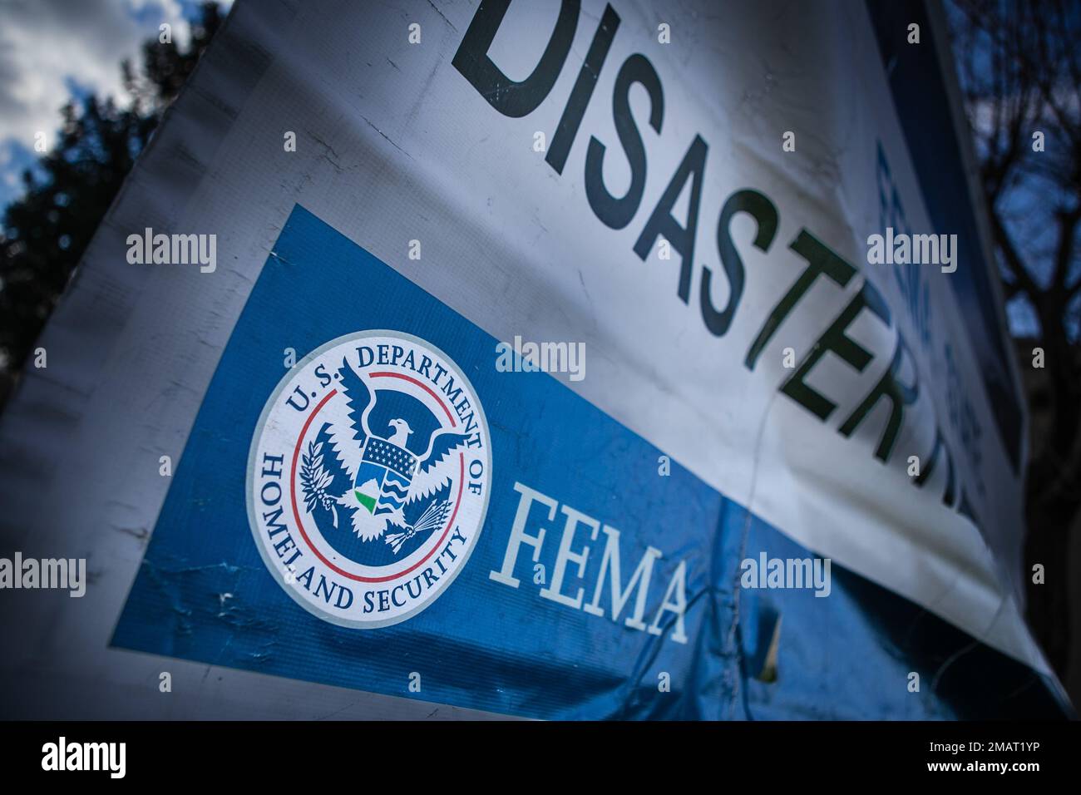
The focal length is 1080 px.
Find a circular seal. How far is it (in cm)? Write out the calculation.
Pixel: (368, 477)
Opposite edges: (347, 624), (392, 332)
Apparent size = sqrt((392 - 347)^2 + (624 - 332)^2) = 295 px
Real size ≈ 24.0 cm
Distance from the camera = focal length * real size / apparent size = 1080 * 24.0 / 295 = 87.9 cm
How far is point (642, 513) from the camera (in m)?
1.06
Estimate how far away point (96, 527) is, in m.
0.76
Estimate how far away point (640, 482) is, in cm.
105.7
